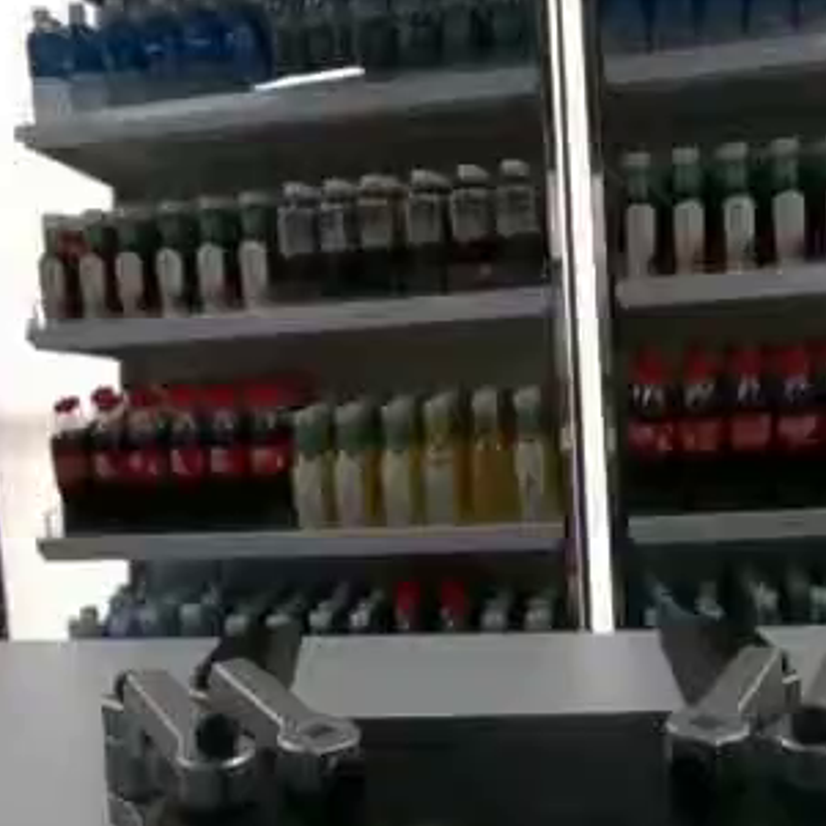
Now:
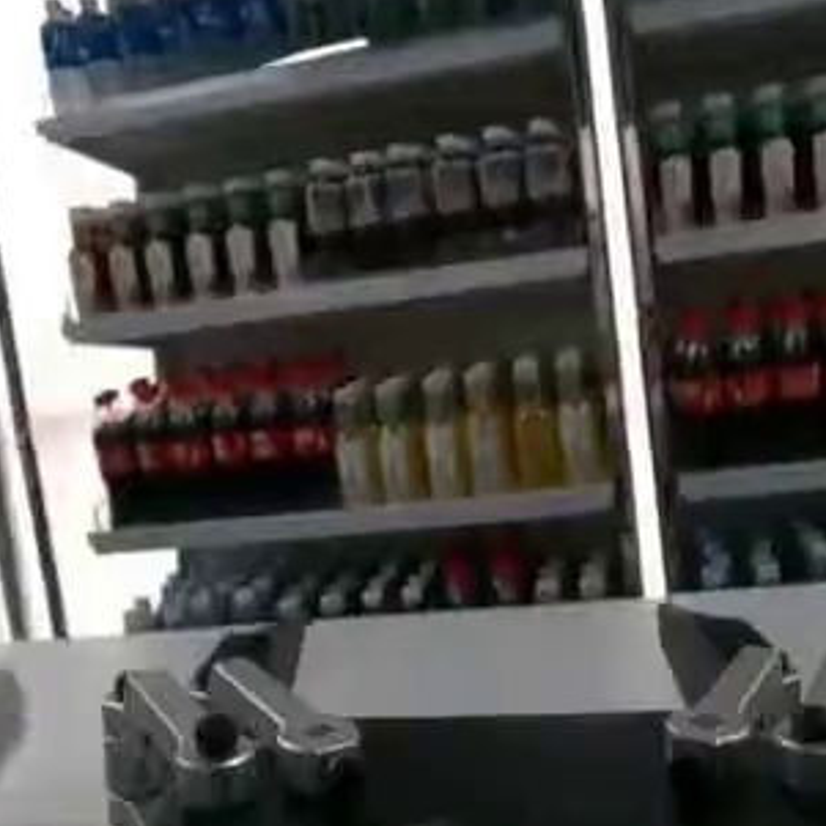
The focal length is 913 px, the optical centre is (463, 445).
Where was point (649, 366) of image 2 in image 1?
[604, 407]
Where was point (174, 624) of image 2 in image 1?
[121, 634]
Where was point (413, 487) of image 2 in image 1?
[366, 512]
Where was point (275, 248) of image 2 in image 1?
[245, 267]
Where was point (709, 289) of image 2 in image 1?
[667, 336]
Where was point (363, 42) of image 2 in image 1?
[342, 74]
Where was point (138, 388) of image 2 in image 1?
[100, 396]
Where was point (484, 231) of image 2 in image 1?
[452, 265]
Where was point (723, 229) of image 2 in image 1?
[682, 278]
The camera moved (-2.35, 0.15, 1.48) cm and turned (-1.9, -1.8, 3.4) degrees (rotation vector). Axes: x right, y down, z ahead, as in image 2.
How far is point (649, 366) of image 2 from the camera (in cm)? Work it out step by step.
In image 1: (604, 407)
Lens distortion: small
With the camera's turn undone = (604, 407) rotated by (1.9, 1.8, -3.4) degrees = (630, 367)
Disparity in x = 630 − 649 = -19 px
Pixels from centre = 630 − 463 = 167 px
Depth = (focal length × move right − pixels from centre × move ahead) ÷ disparity = (913 × (-2.35) − 167 × 1.48) ÷ (-19) = (-2145.55 − 247.16) ÷ (-19) = -2392.71 ÷ (-19) = 125.9 cm
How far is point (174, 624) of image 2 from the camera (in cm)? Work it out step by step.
In image 1: (121, 634)
Lens distortion: small
With the camera's turn undone = (121, 634) rotated by (1.9, 1.8, -3.4) degrees = (166, 619)
Disparity in x = 166 − 174 = -8 px, too small to triangulate
Depth by eye ≈ 152.8 cm
